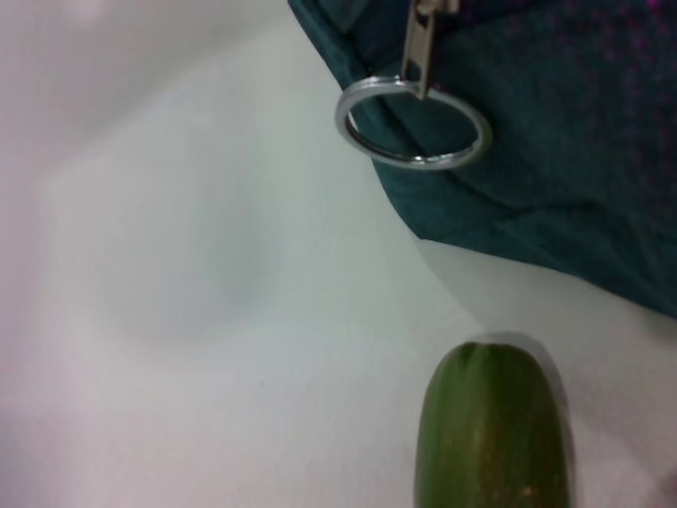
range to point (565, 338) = 22 cm
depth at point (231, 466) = 25 cm
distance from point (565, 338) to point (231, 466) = 13 cm
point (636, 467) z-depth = 20 cm
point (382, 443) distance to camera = 23 cm
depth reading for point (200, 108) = 29 cm
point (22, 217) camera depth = 30 cm
